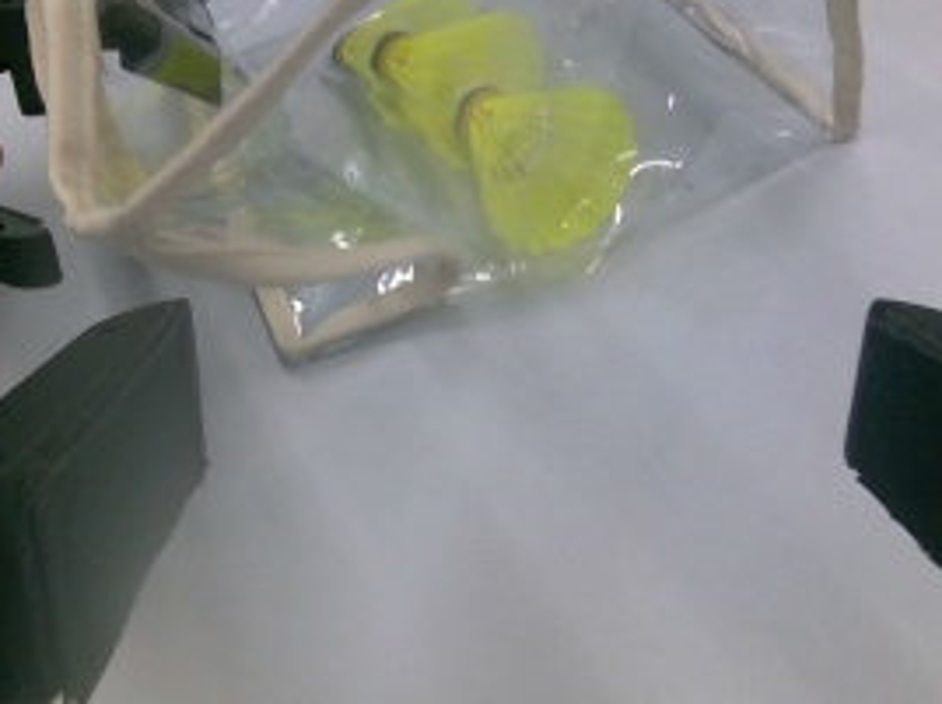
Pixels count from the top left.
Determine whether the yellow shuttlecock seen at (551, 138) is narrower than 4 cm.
no
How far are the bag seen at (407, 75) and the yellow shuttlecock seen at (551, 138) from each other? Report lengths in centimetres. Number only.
6.9
